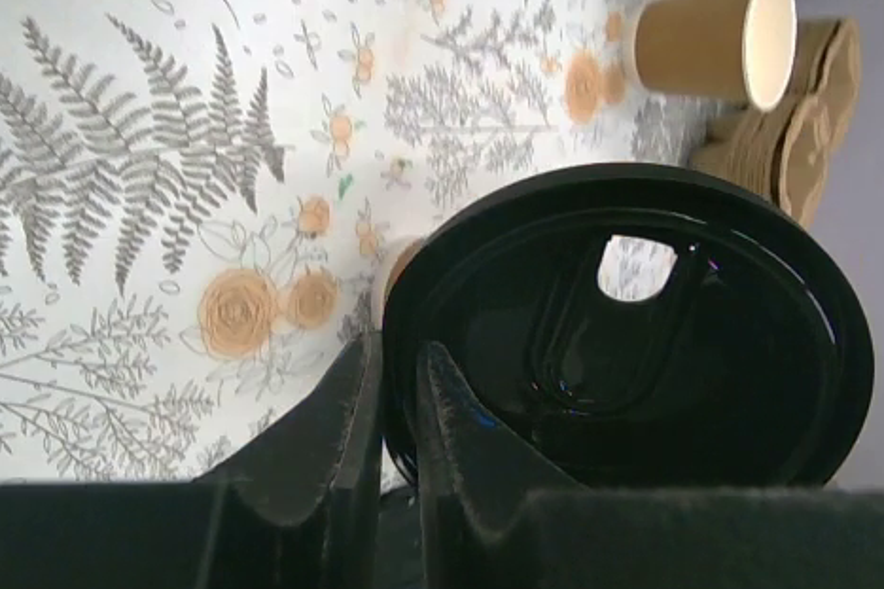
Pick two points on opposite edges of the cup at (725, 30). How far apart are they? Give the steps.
True size ≈ 10.9 cm
Endpoints: (635, 15), (793, 43)
Apparent size = √((793 - 635)² + (43 - 15)²) = 160 px
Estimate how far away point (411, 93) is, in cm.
38.1
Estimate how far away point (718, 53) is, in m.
0.47
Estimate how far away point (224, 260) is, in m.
0.32
